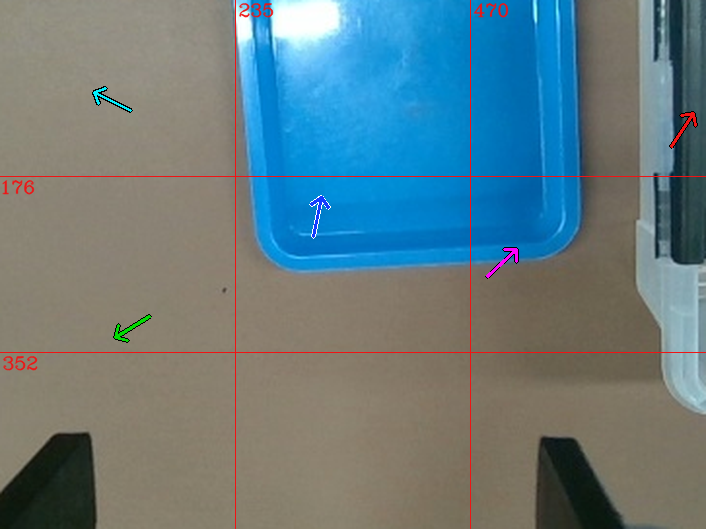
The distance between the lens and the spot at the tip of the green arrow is 691 millimetres.
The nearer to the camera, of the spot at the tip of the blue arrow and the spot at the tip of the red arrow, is the spot at the tip of the red arrow.
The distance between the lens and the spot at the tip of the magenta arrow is 620 millimetres.
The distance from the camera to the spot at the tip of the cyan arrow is 636 millimetres.
